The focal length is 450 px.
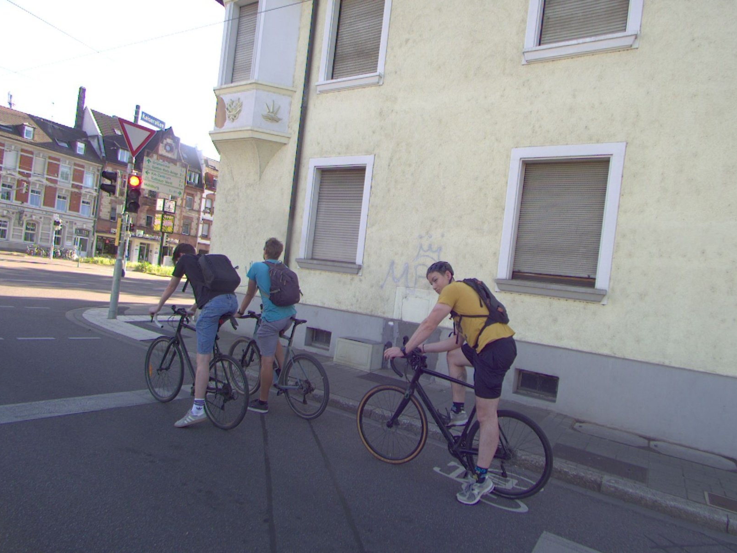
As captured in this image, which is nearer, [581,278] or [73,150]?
[581,278]

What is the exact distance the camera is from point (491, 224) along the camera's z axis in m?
6.87

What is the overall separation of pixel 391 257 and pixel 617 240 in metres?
3.48

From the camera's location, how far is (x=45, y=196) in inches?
2040

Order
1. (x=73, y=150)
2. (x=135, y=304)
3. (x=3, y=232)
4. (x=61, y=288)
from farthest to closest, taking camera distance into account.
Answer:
(x=73, y=150)
(x=3, y=232)
(x=61, y=288)
(x=135, y=304)

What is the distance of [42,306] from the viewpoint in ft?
37.0

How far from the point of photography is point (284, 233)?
9297 mm

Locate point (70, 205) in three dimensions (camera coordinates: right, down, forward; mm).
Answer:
(-34087, -7744, 53890)

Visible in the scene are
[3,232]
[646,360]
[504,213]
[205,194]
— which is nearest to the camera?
[646,360]

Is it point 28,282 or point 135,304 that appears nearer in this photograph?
point 135,304

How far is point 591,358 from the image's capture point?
5907 millimetres

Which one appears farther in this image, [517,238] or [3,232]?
[3,232]

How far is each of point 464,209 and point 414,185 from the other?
104cm

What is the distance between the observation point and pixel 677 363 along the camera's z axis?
5.44m

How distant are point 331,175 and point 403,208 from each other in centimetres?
192

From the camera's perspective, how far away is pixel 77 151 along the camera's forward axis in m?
54.2

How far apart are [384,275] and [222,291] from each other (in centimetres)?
390

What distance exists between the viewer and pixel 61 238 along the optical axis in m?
53.7

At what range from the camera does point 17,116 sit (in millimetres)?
52853

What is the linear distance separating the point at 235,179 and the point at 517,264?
21.3ft

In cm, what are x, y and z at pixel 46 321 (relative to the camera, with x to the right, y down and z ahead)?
(-635, 86, 926)

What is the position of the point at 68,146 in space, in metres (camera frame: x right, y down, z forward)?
(-34.53, -14.46, 54.52)

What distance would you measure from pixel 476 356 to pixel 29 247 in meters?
60.3
